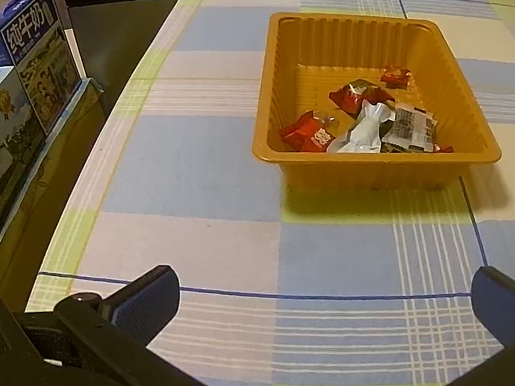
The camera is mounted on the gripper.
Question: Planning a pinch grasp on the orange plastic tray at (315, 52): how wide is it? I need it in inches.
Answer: I'd estimate 8.4 in.

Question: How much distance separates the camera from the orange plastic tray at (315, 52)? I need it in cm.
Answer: Looks like 56.5 cm.

